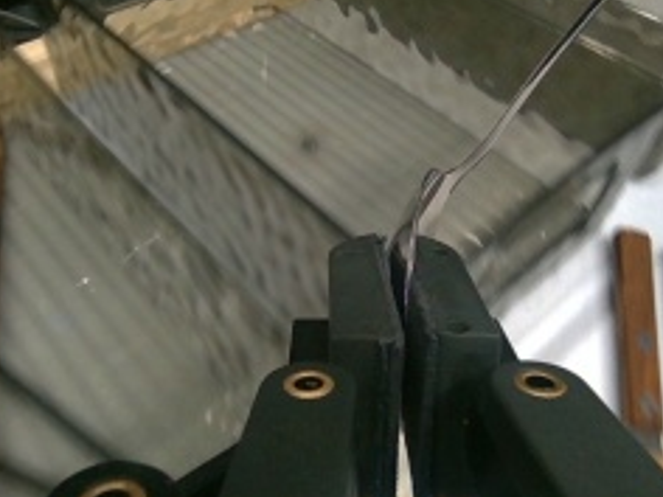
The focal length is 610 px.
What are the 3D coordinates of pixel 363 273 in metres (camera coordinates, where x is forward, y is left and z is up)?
(0.098, -0.005, -0.004)

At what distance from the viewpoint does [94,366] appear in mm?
224

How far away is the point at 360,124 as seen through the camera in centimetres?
32.4

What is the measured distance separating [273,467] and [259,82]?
308 millimetres

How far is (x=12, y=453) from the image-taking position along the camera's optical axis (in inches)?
7.93

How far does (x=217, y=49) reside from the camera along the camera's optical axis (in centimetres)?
36.1

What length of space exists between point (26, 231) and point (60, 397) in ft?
0.274

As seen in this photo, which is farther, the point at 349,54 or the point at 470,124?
the point at 349,54

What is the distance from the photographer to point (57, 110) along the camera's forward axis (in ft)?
0.700

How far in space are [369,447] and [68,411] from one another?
16.6 centimetres

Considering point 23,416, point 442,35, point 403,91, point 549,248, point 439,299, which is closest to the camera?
point 439,299

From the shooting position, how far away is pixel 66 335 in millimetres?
231

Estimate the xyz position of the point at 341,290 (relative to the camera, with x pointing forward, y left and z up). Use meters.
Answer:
(0.093, -0.001, -0.006)

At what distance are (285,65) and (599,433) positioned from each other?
12.61 inches

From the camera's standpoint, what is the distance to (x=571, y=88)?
26.6 cm

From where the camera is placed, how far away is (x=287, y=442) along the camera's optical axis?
0.207 ft

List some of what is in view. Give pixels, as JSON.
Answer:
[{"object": "thin metal utensil", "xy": [498, 127]}]
